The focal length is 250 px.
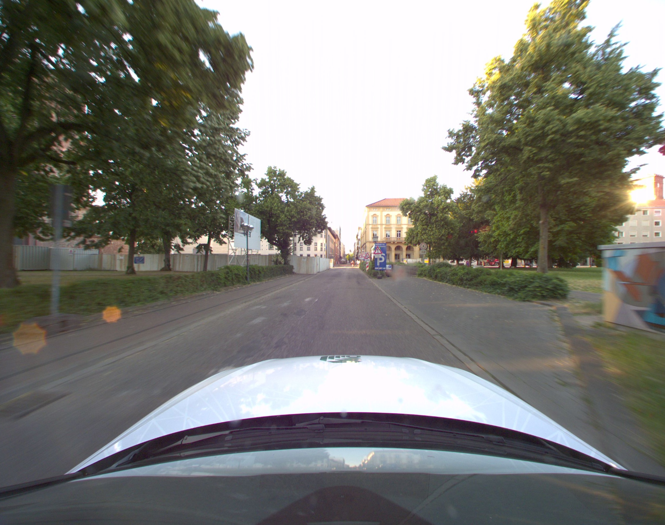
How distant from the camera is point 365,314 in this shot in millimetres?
7334

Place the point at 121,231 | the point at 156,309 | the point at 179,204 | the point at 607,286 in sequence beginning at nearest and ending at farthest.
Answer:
the point at 607,286 < the point at 156,309 < the point at 179,204 < the point at 121,231

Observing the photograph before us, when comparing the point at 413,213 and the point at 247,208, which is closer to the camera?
the point at 247,208

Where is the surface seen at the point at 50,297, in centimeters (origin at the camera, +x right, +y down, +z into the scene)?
(-647, 82, 561)

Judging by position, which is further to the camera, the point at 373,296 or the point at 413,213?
the point at 413,213

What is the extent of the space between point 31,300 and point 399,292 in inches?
484

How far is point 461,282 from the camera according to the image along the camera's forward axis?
14.4 m

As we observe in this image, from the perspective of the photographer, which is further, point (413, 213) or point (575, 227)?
point (413, 213)

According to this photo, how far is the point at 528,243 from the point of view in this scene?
21.0 meters

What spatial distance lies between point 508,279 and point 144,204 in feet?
63.3

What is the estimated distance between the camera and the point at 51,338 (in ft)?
15.6

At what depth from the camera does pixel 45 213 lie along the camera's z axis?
39.5 feet

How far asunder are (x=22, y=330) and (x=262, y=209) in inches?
780

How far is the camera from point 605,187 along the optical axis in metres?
11.2

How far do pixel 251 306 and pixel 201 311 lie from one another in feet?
5.75

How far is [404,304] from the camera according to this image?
905 cm

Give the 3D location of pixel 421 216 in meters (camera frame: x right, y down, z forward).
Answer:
(11.77, -6.11, 34.57)

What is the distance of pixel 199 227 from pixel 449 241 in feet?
106

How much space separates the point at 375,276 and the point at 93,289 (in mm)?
19736

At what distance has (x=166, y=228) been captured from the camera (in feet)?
58.4

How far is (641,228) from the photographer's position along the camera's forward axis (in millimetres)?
69810

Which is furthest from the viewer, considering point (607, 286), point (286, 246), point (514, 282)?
point (286, 246)

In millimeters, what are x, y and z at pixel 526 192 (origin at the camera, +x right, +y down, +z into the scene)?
(12333, -4427, 16170)
